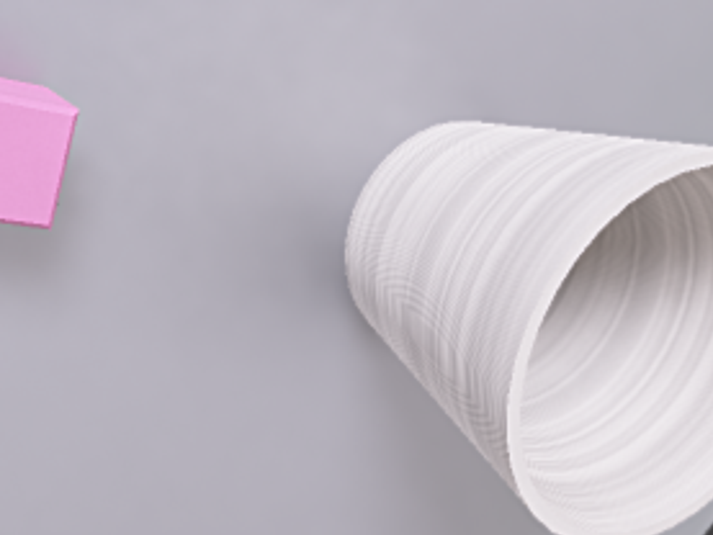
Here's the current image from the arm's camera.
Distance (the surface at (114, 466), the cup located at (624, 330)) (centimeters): 12.8
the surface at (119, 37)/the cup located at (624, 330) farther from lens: cup located at (624, 330)
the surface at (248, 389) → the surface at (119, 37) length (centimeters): 9.3
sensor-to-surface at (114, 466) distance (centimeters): 25.8
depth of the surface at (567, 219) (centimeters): 20.4
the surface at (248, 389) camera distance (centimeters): 27.1
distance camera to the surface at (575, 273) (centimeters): 28.9
